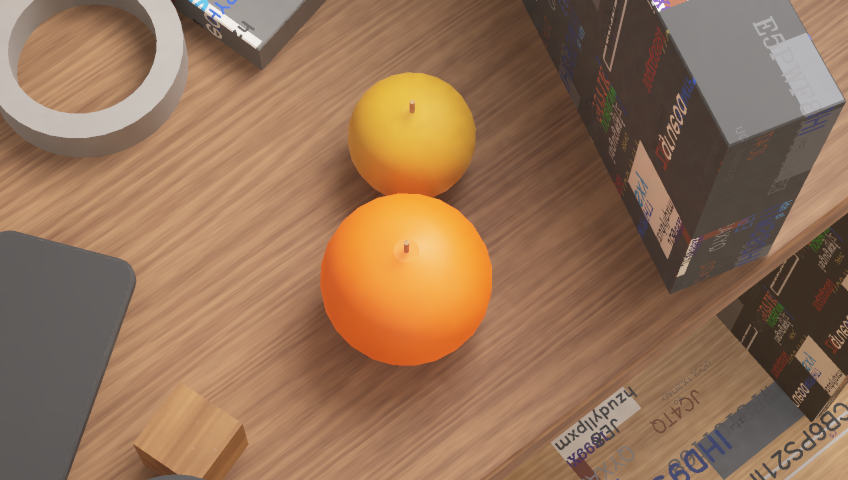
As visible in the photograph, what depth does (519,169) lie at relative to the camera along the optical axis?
939 mm

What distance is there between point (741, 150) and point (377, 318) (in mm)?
188

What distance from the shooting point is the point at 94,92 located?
0.953 meters

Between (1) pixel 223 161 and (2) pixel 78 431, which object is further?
(1) pixel 223 161

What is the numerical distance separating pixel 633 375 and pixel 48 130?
0.319m

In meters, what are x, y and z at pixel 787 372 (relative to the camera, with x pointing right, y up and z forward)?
(0.333, -0.121, 1.674)

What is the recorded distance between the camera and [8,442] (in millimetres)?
874

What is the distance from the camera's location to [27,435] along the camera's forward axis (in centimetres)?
87.5

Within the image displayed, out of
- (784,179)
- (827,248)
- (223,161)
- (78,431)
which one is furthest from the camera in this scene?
(827,248)

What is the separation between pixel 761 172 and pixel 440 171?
168 mm

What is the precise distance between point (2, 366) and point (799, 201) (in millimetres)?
408

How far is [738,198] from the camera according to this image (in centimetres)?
81.8

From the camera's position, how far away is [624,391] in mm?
1709

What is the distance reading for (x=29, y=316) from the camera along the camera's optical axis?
898mm

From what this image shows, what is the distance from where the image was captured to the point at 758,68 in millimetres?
763

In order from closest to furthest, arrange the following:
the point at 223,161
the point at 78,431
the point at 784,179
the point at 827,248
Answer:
the point at 784,179 < the point at 78,431 < the point at 223,161 < the point at 827,248

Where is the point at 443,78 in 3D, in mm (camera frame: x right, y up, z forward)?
(10, 85, 958)

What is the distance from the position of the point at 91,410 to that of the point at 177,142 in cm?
14.8

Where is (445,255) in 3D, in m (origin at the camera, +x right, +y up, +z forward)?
(0.010, -0.007, 0.842)

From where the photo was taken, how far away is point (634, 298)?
2.997 feet

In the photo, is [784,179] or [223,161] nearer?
[784,179]

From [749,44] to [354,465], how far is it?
0.918 ft

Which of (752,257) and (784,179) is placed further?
(752,257)
